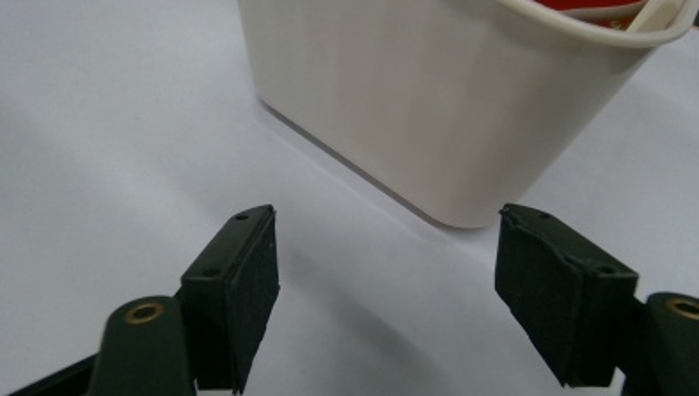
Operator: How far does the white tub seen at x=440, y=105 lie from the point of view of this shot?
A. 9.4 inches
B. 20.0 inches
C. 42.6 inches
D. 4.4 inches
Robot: D
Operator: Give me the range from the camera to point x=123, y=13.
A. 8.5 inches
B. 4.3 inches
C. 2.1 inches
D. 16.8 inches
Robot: A
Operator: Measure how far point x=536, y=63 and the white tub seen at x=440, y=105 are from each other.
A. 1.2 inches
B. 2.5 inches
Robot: A
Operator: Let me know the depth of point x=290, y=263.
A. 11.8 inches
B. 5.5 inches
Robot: B
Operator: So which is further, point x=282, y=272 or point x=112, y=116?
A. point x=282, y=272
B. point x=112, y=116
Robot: B
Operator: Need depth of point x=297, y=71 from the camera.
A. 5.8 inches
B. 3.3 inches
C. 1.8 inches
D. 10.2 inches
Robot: A
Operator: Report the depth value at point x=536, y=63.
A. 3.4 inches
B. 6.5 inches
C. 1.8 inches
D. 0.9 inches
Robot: A
